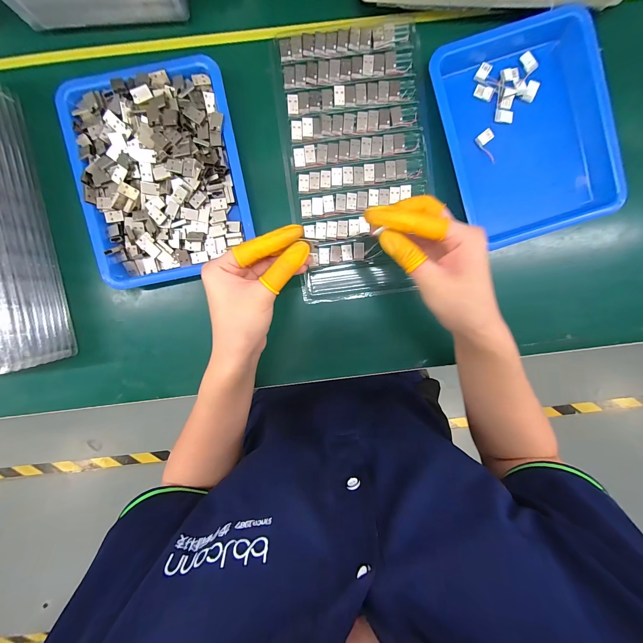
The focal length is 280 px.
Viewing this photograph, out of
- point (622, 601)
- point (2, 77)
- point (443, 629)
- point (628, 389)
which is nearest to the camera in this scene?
point (443, 629)

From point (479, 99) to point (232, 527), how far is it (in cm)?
47.7

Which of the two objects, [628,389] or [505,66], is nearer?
[505,66]

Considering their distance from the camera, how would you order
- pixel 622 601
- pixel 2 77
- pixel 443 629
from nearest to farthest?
pixel 443 629 < pixel 622 601 < pixel 2 77

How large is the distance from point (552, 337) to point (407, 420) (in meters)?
0.210

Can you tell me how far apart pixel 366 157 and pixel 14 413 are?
52.8 centimetres

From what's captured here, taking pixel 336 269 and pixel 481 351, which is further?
pixel 336 269

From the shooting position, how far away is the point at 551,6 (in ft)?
0.941

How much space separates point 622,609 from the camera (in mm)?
155

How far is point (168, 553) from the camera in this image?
0.653ft

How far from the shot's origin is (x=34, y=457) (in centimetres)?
140.1

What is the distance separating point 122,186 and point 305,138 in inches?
7.91

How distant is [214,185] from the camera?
0.302 meters

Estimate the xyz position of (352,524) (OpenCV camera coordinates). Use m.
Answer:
(0.021, 0.133, 0.183)

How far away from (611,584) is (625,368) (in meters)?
1.866

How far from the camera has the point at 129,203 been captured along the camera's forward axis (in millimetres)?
299

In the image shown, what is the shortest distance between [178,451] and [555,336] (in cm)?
45.8

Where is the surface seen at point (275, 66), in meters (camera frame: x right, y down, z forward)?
(-0.050, -0.280, 0.305)

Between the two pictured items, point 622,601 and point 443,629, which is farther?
point 622,601

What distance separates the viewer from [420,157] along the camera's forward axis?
314mm

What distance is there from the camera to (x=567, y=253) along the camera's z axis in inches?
13.04

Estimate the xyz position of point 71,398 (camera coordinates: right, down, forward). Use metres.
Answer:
(-0.309, 0.095, 0.343)

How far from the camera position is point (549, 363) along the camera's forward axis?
1.940m
